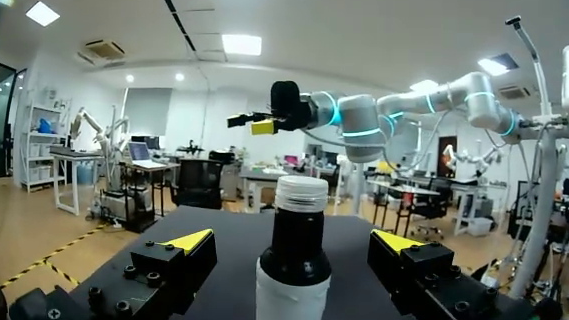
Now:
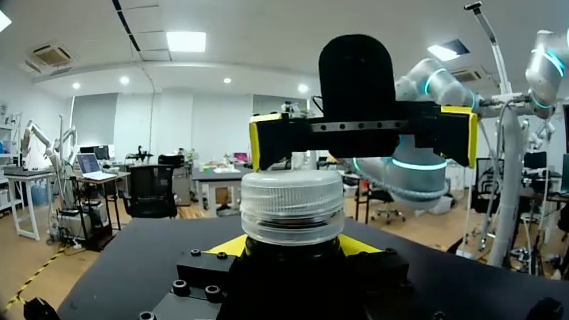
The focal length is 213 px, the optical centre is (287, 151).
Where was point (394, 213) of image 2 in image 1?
[434, 230]
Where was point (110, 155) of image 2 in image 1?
[160, 146]
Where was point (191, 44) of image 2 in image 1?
[247, 47]
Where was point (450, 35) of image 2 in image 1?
[499, 49]
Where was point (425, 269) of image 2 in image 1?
hidden
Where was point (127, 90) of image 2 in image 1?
[181, 86]
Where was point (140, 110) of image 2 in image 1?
[194, 106]
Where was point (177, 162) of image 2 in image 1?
[227, 159]
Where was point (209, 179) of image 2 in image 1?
[257, 178]
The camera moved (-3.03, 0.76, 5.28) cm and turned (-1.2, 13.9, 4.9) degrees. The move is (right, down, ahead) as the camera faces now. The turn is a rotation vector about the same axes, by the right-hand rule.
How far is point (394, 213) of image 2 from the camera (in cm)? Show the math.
Match in image 1: (434, 230)
Lens distortion: too large to triangulate
Estimated depth ~ 349.1 cm
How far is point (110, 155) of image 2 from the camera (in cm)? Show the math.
Match in image 1: (160, 146)
Lens distortion: too large to triangulate
Estimated depth ~ 362.8 cm
